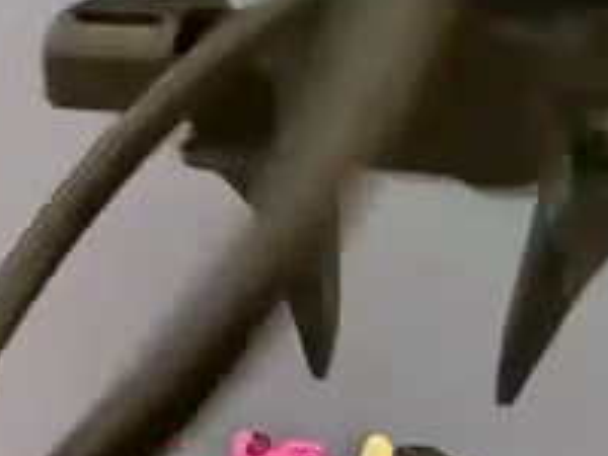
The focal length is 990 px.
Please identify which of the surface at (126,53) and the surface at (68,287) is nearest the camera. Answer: The surface at (126,53)
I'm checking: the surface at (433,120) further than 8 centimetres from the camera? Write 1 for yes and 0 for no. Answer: 1
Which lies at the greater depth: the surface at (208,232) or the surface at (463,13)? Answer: The surface at (208,232)
